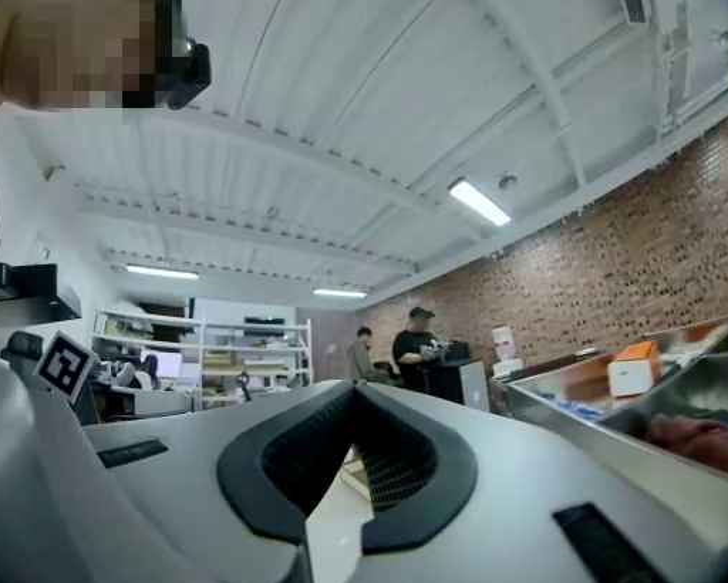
In camera coordinates, the spot at pixel (528,233) has a depth of 326 centimeters.
The z-distance from the camera to the spot at pixel (336,303) is 694 centimeters.
From the viewpoint of this photo, the spot at pixel (411,239) is 427 centimeters away.
The spot at pixel (465,181) sits 206 centimeters from the camera.
Looking at the spot at pixel (295,98) and the spot at pixel (201,211), what sits nearer the lens is the spot at pixel (295,98).
